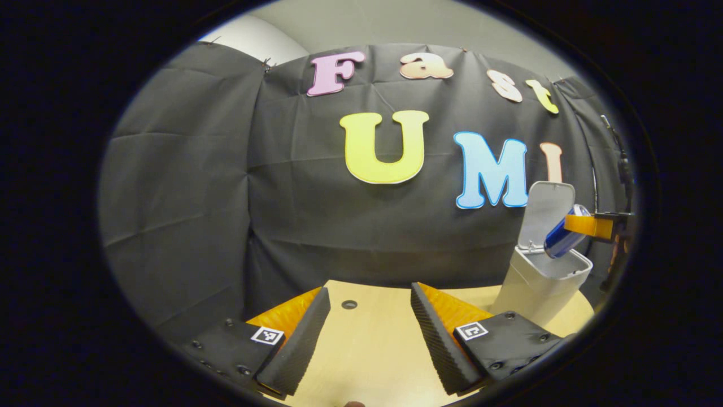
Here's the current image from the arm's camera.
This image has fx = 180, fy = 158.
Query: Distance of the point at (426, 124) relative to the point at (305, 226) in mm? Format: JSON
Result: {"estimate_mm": 727}
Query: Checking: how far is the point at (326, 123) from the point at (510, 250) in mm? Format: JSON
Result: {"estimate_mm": 1085}
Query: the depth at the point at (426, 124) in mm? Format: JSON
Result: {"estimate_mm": 650}
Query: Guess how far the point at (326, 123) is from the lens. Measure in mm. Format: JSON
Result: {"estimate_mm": 718}
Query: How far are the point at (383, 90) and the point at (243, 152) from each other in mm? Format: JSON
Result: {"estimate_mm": 799}
